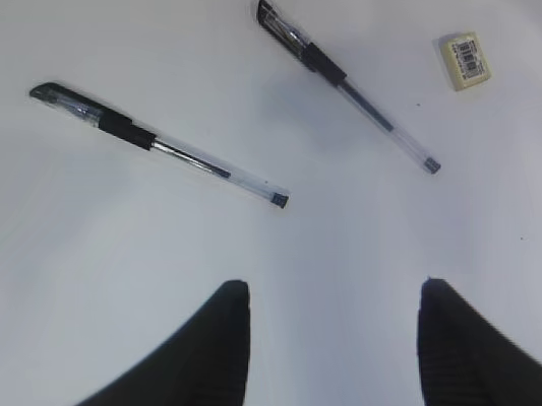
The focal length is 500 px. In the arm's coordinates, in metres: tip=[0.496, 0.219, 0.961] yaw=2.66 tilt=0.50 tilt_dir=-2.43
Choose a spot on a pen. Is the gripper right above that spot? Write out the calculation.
Pen: at (57, 96)
Going straight down, the gripper lands at: (270, 264)
Gap right in the image ≈ -0.119 m
Gap up in the image ≈ 0.091 m
Image right, in the arm's axes = (cos(yaw), sin(yaw)) = (cos(2.66), sin(2.66)) = (-0.886, 0.463)
Image up, in the arm's axes = (-sin(yaw), cos(yaw)) = (-0.463, -0.886)
Move = gap right × image right + gap up × image up = -0.119 × (-0.886, 0.463) + 0.091 × (-0.463, -0.886) = (0.063, -0.136) m
Target = tip + move = (0.496, 0.219) + (0.063, -0.136) = (0.559, 0.083) m
Distance to move = √(0.063² + (-0.136)²) = 0.150 m
Lined up (within 0.02 m)? 0.150 ≥ 0.02, so no
